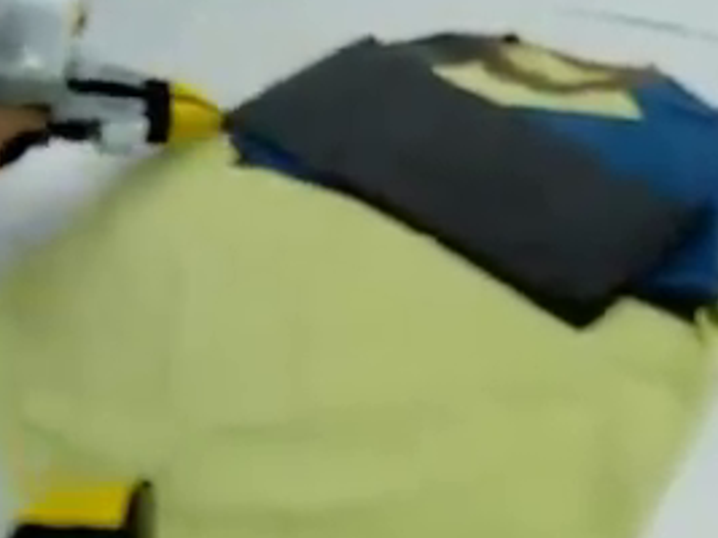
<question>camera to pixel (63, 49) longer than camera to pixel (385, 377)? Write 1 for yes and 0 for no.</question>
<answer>1</answer>
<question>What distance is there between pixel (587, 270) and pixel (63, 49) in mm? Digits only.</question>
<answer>318</answer>
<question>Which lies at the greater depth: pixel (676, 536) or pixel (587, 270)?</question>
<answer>pixel (587, 270)</answer>
